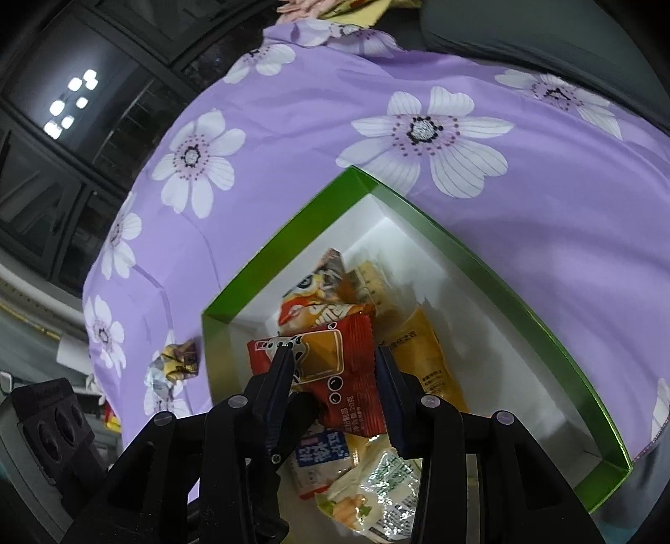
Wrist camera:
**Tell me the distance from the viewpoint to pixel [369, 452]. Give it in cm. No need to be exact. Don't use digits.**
Fourteen centimetres.

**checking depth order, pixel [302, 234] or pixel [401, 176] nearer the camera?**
Pixel [302, 234].

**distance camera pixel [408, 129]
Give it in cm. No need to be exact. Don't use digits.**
Twenty-nine centimetres.

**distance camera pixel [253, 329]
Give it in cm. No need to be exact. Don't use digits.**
Twenty-seven centimetres.

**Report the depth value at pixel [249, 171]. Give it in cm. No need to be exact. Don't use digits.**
Forty-four centimetres.

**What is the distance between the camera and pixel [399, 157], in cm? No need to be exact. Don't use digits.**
Twenty-eight centimetres.

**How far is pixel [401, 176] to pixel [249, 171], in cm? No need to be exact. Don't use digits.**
Thirty-one centimetres.

